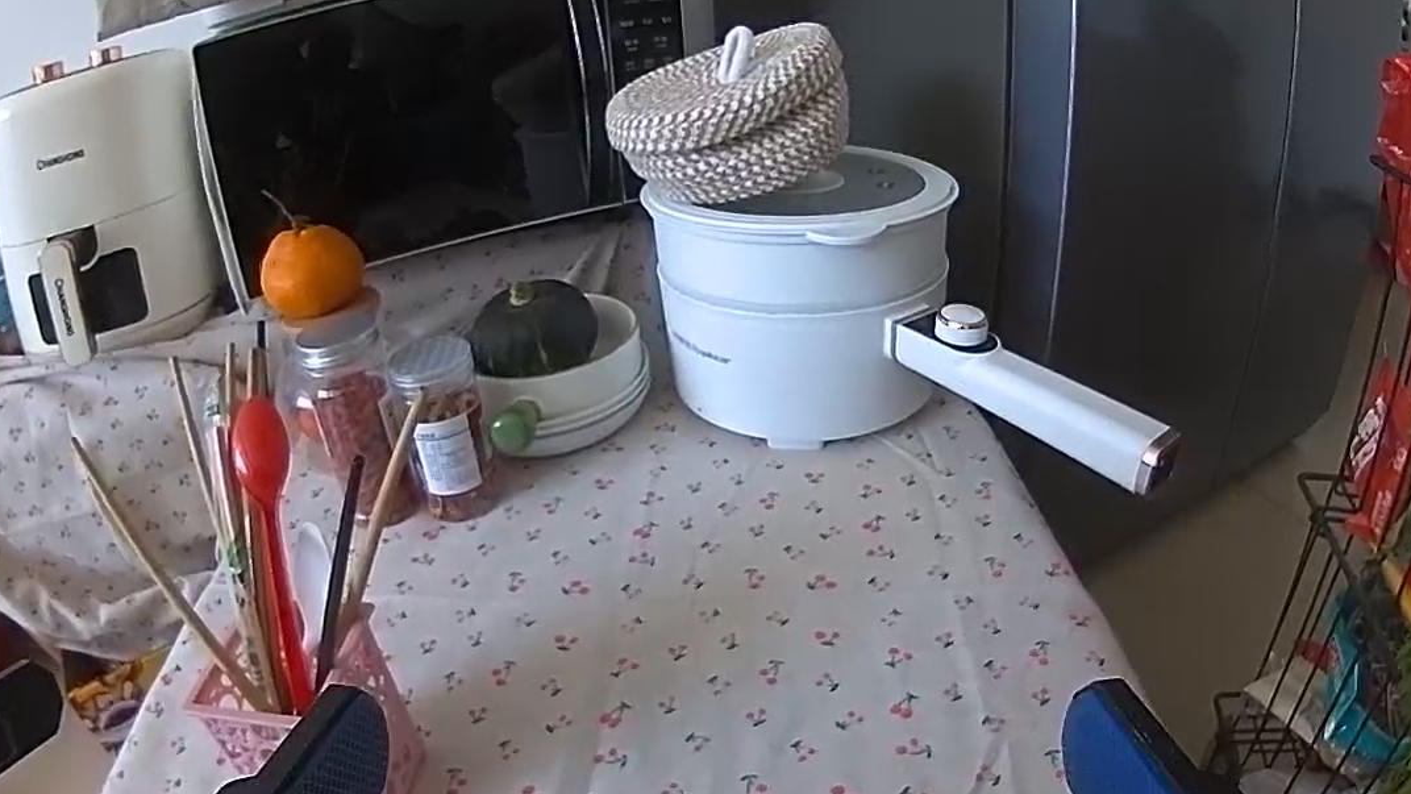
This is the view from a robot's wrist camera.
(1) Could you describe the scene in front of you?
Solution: I'm looking at a table covered with a cherry-print cloth, with kitchen things standing on it and a clear space in the middle. Towards the back are a white pot with a long handle, jars, stacked dishes and some produce, with a microwave and an air fryer behind them. A pink holder full of utensils stands at the near left, and a wire rack is off to the right.
(2) Could you estimate how far the woven lid seen at (x=729, y=112) is from the camera? Roughly is fine.
Solution: The woven lid seen at (x=729, y=112) sits about 50 cm away.
(3) Would you mind estimating how wide the dark squash seen at (x=535, y=329) is? Roughly is fine.
Solution: 11 cm, roughly.
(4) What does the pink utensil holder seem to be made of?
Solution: It looks like it's made of plastic.
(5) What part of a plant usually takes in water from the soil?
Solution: The roots
(6) What's the as-the-crow-flies distance from the orange seen at (x=311, y=273) to the dark squash seen at (x=535, y=329)? Roughly is fine.
Solution: About 19 cm apart.
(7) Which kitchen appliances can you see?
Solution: I can see a white air fryer, a dark-fronted microwave and a white electric pot with a long handle.
